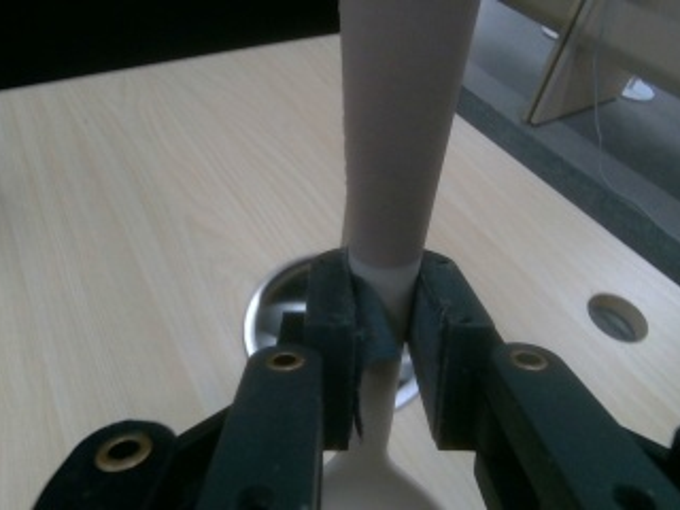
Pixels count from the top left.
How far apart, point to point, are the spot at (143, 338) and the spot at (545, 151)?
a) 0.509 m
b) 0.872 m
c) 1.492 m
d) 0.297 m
c
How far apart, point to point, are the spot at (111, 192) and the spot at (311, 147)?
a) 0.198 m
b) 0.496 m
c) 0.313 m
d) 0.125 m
a
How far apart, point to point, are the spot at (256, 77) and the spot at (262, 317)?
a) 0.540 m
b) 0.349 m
b
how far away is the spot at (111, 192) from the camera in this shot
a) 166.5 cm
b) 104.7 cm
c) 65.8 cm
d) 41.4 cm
d
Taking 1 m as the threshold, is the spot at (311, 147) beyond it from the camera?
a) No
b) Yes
a
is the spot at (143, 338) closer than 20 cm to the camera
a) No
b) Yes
a
